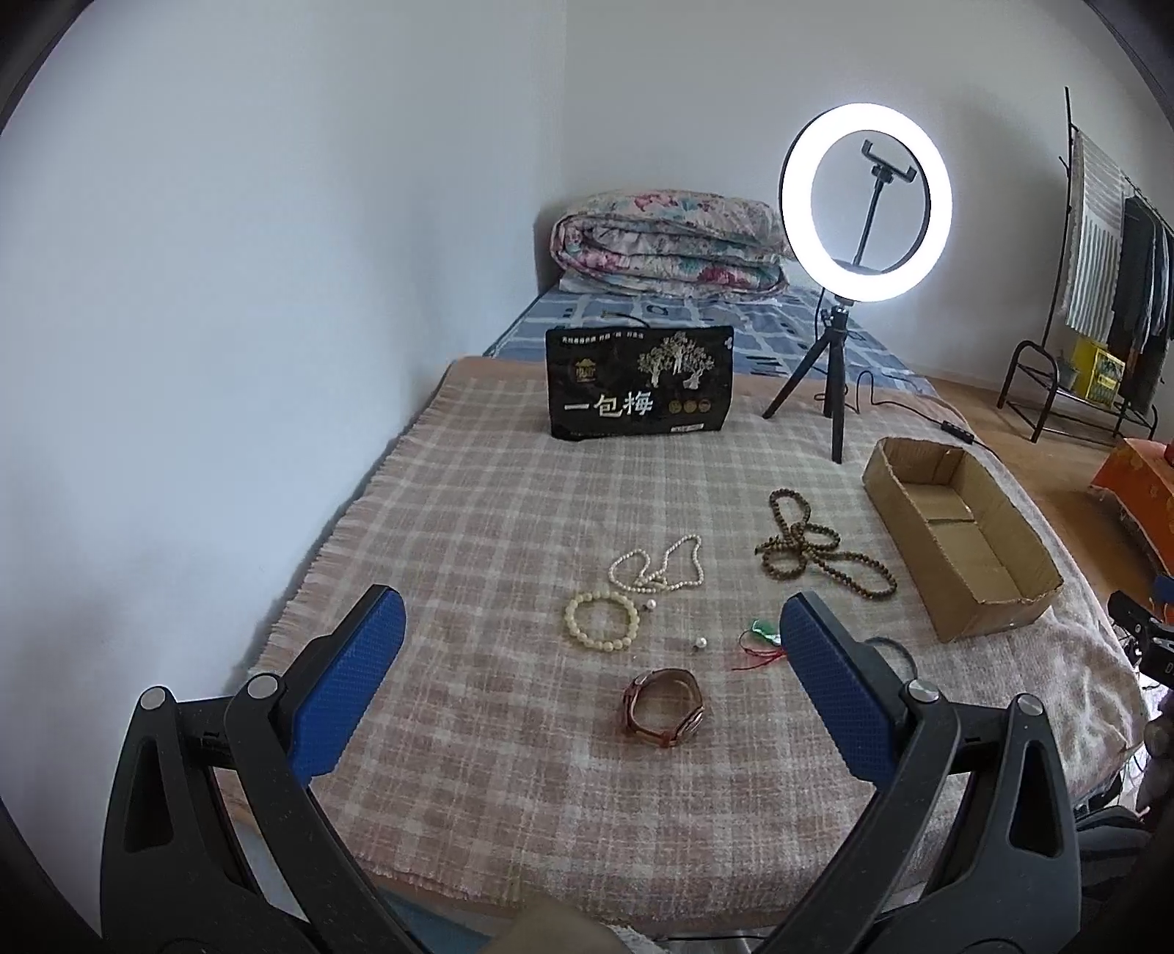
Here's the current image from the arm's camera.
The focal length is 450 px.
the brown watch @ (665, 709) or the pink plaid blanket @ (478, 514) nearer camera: the brown watch
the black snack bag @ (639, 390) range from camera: 559 mm
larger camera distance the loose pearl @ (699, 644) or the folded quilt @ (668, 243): the folded quilt
